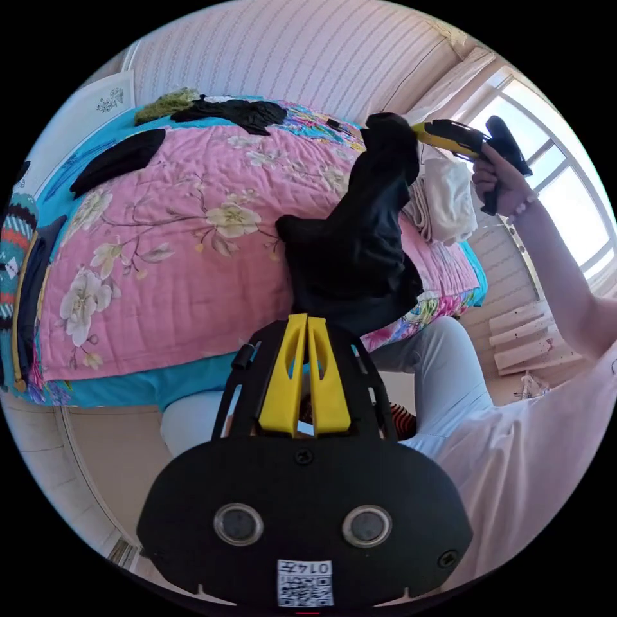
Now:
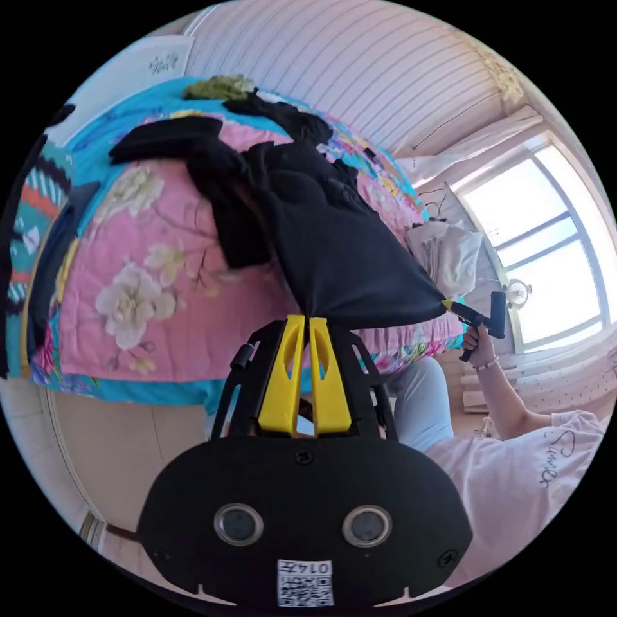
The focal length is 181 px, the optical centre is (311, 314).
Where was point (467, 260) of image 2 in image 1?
[460, 196]
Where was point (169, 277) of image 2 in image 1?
[107, 270]
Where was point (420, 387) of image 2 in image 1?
[439, 353]
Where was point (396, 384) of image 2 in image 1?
[412, 355]
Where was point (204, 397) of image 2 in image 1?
[153, 390]
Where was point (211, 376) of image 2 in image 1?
[149, 365]
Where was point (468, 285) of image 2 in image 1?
[470, 223]
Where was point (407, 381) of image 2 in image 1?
[423, 348]
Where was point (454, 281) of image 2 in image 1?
[451, 221]
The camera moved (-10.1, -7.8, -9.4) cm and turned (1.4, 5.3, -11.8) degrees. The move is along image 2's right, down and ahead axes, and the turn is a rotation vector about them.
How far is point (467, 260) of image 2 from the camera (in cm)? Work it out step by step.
Same point in image 1: (460, 196)
Lens distortion: too large to triangulate
Estimated depth: about 65.0 cm
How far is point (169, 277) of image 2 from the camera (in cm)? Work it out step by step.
Same point in image 1: (107, 270)
Lens distortion: too large to triangulate
Estimated depth: about 24.4 cm
